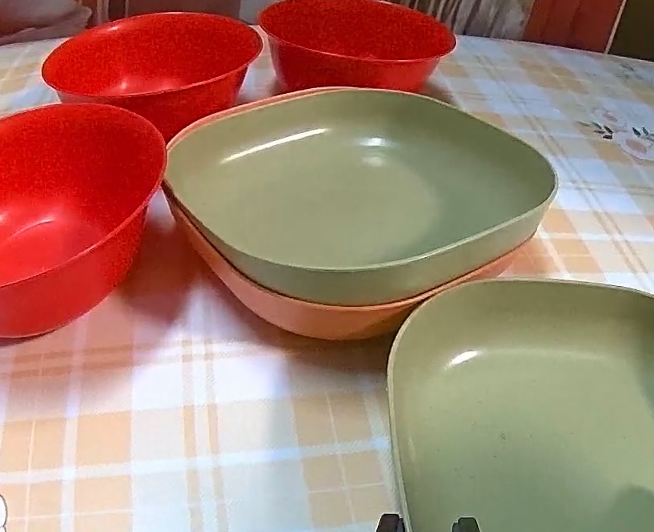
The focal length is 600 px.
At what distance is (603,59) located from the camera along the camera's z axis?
0.54 meters

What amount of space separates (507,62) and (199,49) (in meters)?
0.26

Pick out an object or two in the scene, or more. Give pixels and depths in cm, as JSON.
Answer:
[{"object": "green plate", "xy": [563, 424], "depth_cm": 19.7}, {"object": "orange plate", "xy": [323, 316], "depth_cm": 19.9}]

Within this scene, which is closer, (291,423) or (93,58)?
(291,423)

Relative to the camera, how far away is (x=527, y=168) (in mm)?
256

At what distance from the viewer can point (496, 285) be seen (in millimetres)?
212

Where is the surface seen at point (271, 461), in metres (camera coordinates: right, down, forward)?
(-0.019, 0.063, 0.188)

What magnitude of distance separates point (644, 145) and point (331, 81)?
0.24 metres

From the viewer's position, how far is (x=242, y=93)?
0.37 meters

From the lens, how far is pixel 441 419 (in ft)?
0.65

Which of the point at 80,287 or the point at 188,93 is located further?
the point at 188,93

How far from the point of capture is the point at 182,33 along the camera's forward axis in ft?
1.13

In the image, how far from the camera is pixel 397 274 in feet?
0.63

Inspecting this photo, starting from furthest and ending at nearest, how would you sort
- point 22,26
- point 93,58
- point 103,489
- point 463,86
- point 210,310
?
point 22,26, point 463,86, point 93,58, point 210,310, point 103,489

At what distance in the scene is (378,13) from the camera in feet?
1.28

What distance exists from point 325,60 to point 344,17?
0.10 meters

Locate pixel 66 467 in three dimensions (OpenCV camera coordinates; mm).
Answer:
(-89, 62, 179)

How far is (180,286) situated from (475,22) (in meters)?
0.47
